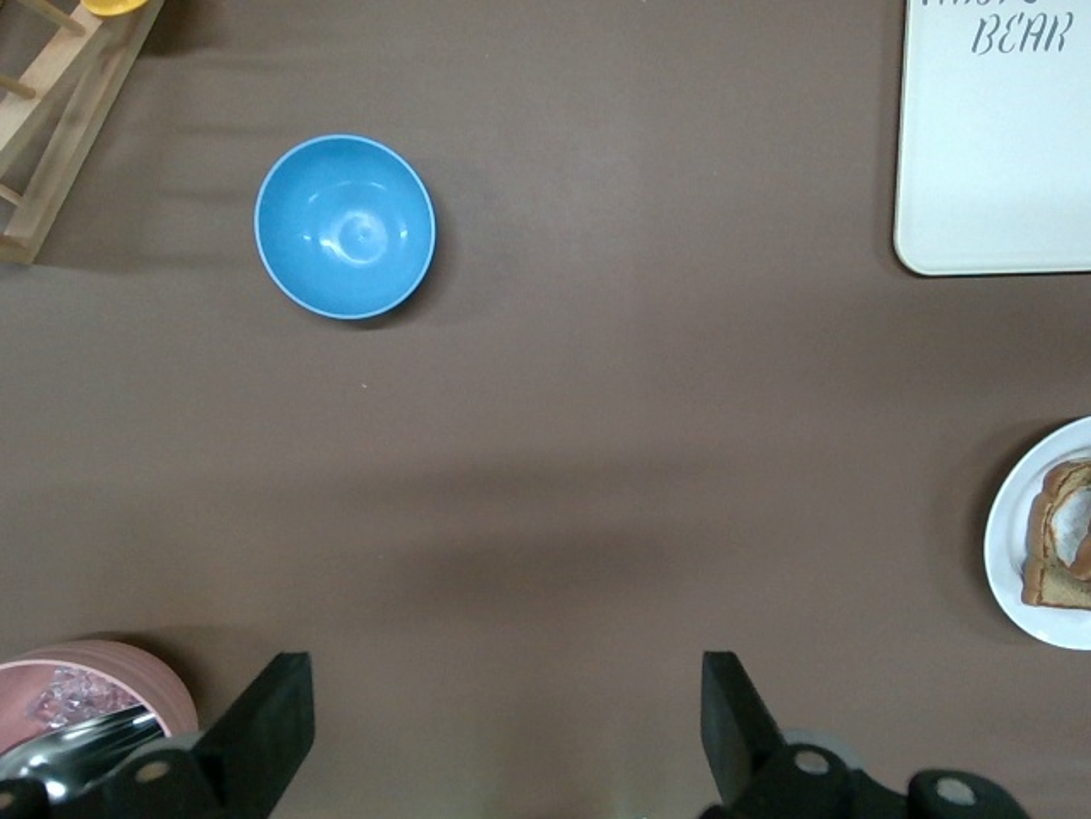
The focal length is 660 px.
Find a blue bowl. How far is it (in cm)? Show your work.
Location: (343, 212)
Edge pixels: (345, 135), (345, 318)
Size in pixels = 318 − 135 = 183 px
Real size ≈ 13.4 cm
Depth = focal length × real size ÷ size in pixels = 660 × 13.4 ÷ 183 = 48.3 cm
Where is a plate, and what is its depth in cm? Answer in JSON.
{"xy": [1059, 627], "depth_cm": 59.3}
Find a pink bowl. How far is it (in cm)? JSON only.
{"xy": [123, 664], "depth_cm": 53.1}
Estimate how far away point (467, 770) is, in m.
0.624
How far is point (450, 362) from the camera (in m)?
0.562
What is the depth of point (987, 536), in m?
0.584
